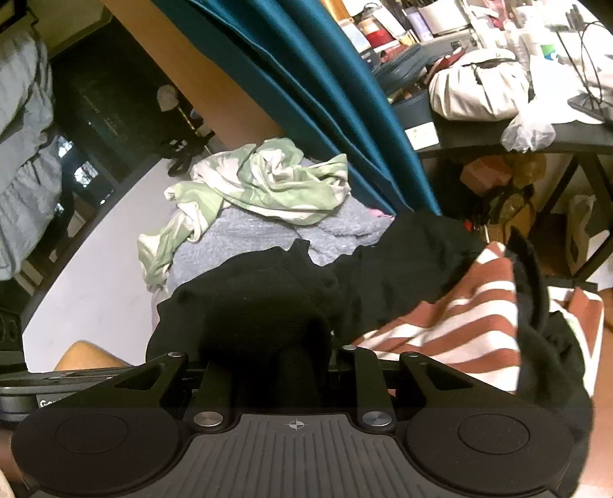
* **depth to the surface at [193, 235] (centimetres):** 42
* **the surface at [128, 91] depth from viewpoint (centimetres):** 162
* **lens-to-surface at [340, 213] distance (centimetres):** 42
* **the surface at [279, 345] observed depth (centimetres):** 8
* **est. distance the surface at [279, 345] to the surface at [126, 161] (centimetres):** 214
* **dist the surface at [193, 235] to the surface at [340, 213] (centimetres):** 22
* **the surface at [126, 161] vs the surface at [328, 251] closest:** surface at [328, 251]
* **measured distance the surface at [328, 251] to the surface at [494, 250] (centimetres):** 22
